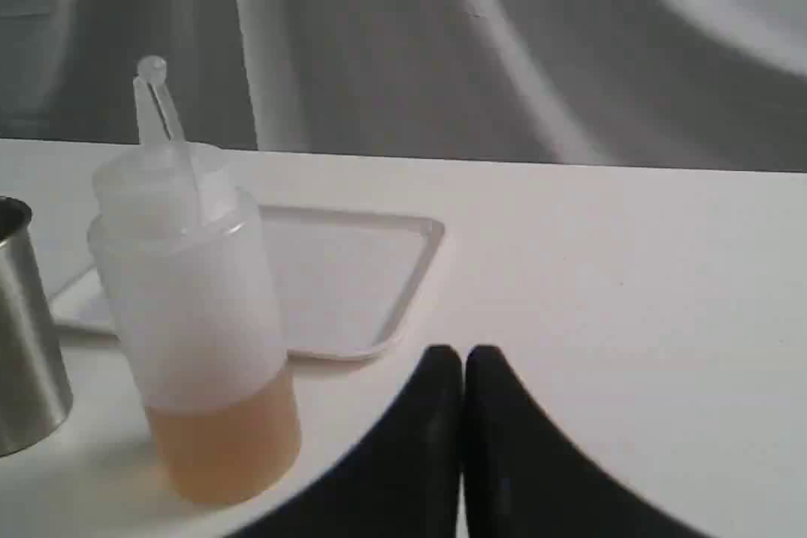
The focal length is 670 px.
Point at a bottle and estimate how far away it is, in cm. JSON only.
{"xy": [175, 234], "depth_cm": 27.4}
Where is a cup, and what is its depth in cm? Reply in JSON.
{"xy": [25, 398], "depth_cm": 37.3}
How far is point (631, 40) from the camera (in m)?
0.823
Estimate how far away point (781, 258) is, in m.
0.553
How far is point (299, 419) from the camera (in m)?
0.373
